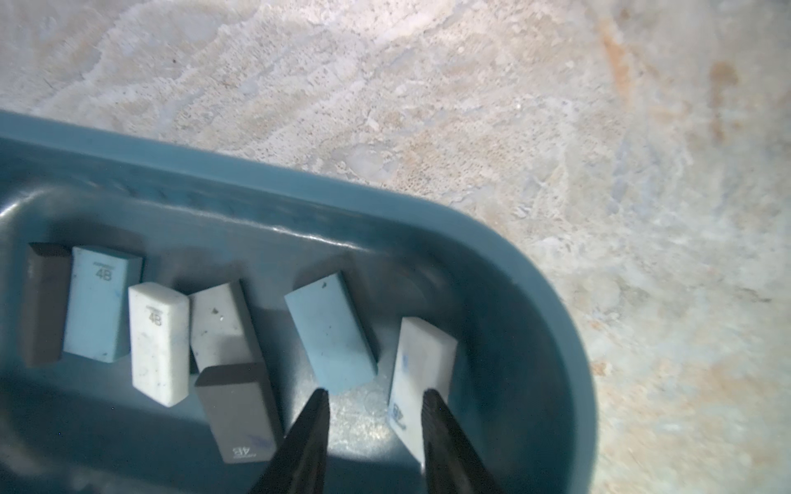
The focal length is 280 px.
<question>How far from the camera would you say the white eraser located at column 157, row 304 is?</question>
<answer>approx. 4.2 inches</answer>
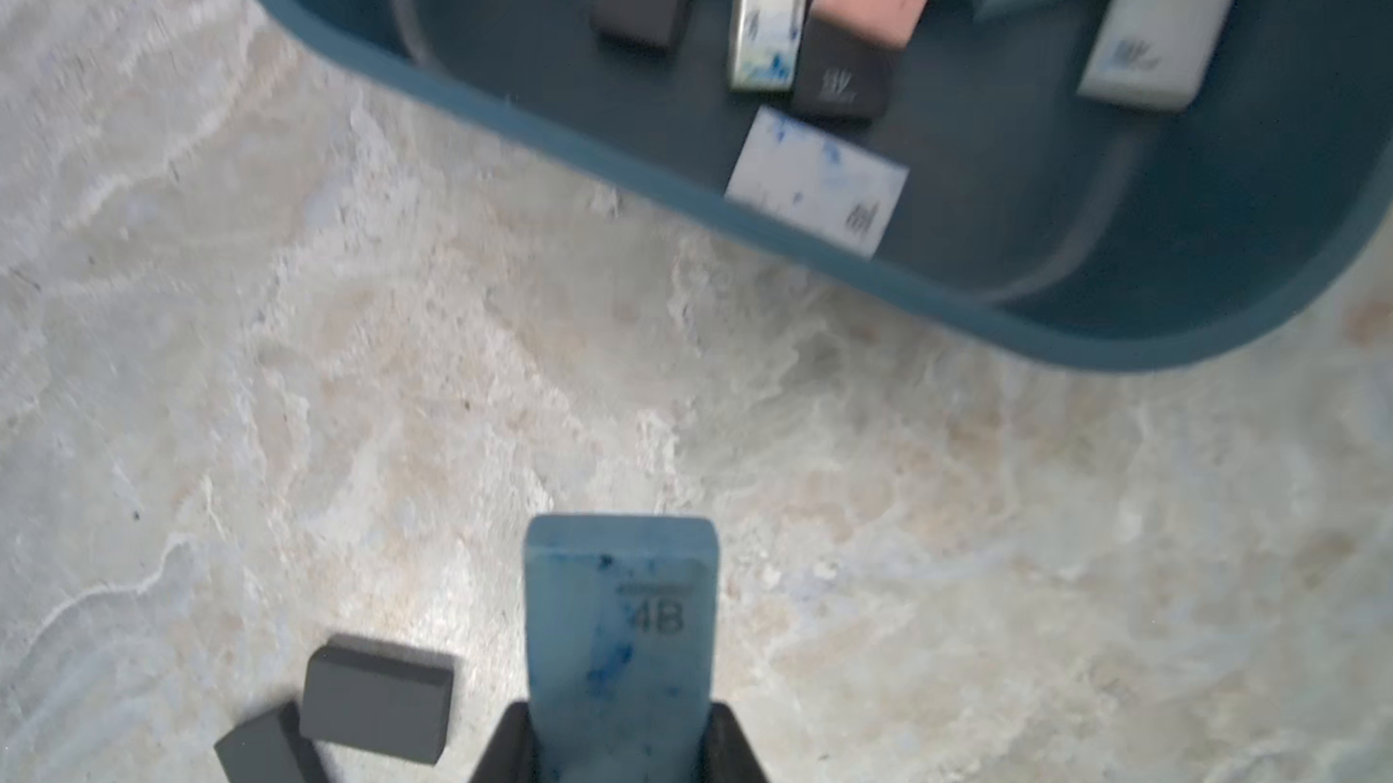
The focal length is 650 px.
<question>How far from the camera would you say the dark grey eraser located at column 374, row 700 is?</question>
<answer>approx. 7.8 inches</answer>
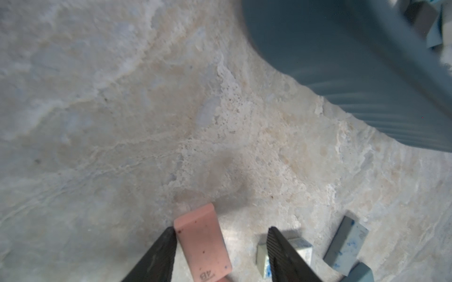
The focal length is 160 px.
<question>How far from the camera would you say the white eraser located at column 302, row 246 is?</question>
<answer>approx. 4.7 inches</answer>
